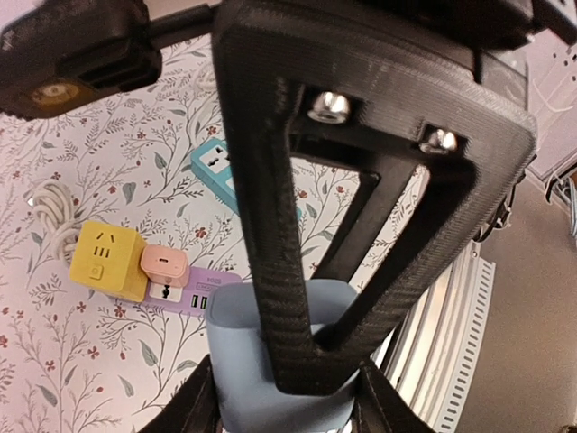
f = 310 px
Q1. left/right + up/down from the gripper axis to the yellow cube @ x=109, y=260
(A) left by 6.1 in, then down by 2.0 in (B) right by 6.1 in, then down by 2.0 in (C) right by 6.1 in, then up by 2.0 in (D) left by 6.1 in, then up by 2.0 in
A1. (A) left by 6.1 in, then down by 2.0 in

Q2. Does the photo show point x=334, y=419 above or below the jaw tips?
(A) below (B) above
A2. (A) below

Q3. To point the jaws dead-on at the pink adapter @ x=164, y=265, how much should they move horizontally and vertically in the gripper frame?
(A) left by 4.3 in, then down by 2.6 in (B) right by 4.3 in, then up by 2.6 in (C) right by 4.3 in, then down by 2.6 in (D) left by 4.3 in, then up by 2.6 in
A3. (A) left by 4.3 in, then down by 2.6 in

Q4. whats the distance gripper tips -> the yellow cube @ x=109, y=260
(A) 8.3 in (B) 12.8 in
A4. (A) 8.3 in

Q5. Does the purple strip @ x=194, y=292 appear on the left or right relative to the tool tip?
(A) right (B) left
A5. (B) left

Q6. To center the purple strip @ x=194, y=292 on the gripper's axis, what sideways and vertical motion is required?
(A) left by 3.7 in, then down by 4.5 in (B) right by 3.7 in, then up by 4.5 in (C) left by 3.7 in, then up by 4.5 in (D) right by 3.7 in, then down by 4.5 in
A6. (A) left by 3.7 in, then down by 4.5 in

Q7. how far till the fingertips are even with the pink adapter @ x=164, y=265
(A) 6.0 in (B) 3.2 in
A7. (A) 6.0 in

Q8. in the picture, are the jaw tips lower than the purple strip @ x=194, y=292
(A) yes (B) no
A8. (A) yes

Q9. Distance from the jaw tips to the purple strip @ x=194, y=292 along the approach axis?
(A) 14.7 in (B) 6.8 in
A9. (B) 6.8 in

